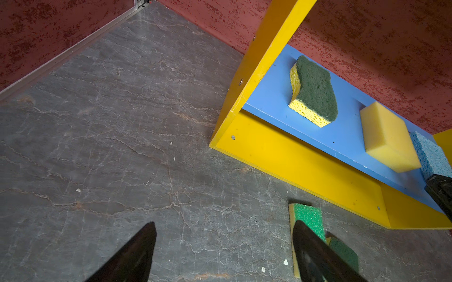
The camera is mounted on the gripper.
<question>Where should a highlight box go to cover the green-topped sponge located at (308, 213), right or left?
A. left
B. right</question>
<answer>B. right</answer>
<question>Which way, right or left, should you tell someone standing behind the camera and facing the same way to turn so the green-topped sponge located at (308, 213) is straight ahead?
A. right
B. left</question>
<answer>A. right</answer>
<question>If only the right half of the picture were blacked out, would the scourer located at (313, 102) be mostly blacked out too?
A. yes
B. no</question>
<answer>A. yes</answer>
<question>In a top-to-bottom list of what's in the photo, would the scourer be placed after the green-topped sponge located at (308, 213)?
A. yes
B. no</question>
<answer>B. no</answer>
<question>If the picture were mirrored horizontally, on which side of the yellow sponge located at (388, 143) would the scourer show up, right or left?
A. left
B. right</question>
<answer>B. right</answer>
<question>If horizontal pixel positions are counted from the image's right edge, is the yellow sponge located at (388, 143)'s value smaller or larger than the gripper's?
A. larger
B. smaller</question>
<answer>B. smaller</answer>
